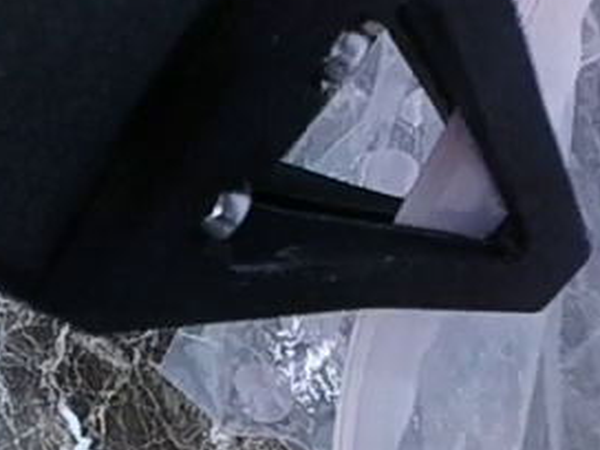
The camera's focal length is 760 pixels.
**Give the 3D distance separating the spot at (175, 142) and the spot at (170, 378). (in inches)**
9.3

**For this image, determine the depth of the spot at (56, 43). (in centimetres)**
4.7

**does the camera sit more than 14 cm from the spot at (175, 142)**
Nope.

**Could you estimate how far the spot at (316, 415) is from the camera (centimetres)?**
29.5

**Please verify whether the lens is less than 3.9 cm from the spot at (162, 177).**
Nope.

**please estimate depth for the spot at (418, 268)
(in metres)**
0.099

